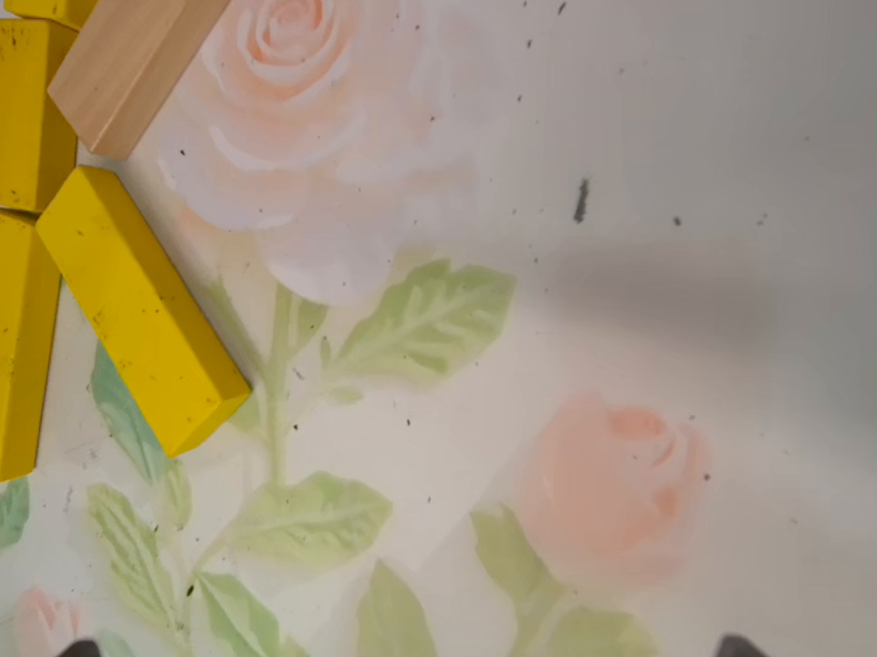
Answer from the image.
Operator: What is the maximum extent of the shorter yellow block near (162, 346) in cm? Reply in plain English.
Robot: I'd say 9.3 centimetres.
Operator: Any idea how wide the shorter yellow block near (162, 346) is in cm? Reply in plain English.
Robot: Maybe 3.3 centimetres.
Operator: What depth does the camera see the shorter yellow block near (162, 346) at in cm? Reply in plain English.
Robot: Roughly 19.2 centimetres.
